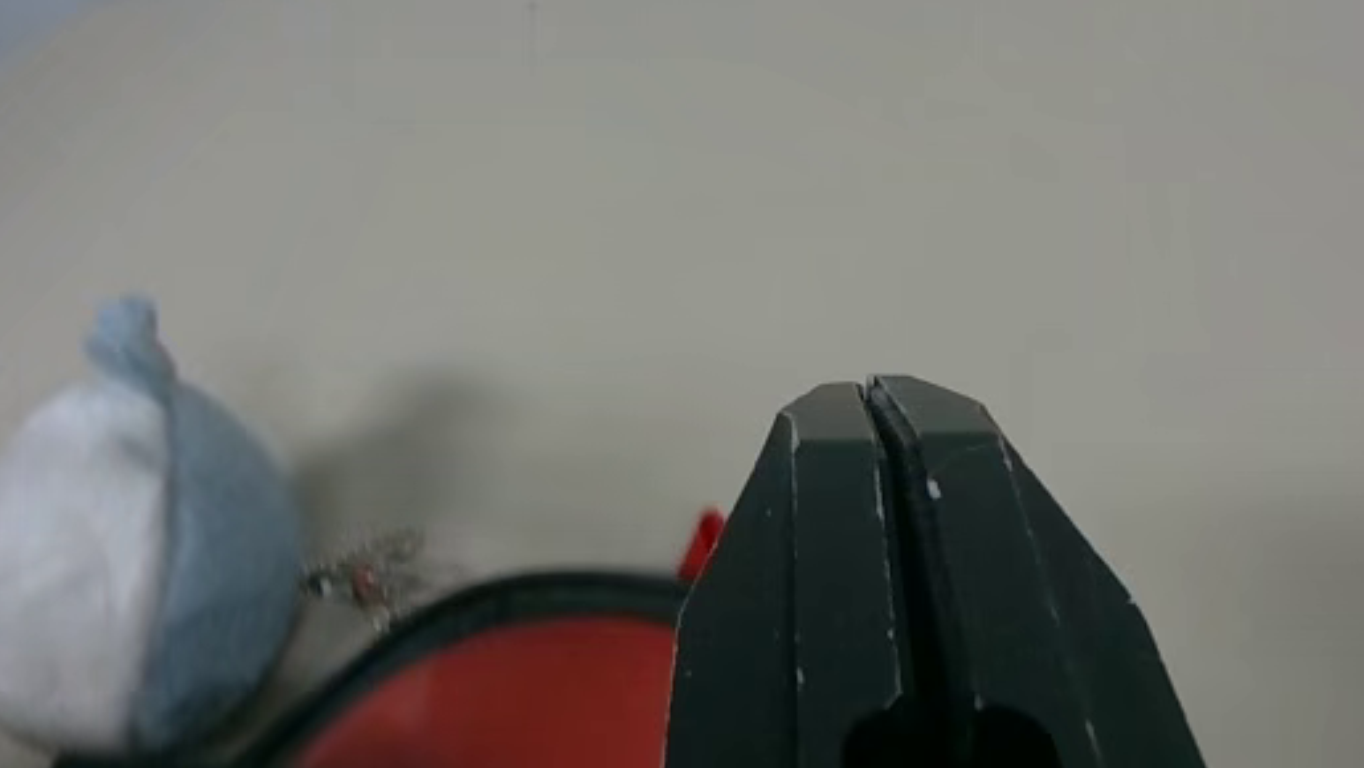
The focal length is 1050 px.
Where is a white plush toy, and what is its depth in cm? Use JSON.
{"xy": [128, 546], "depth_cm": 22.1}
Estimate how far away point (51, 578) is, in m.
0.218
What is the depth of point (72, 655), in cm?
21.9
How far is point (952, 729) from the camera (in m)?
0.062
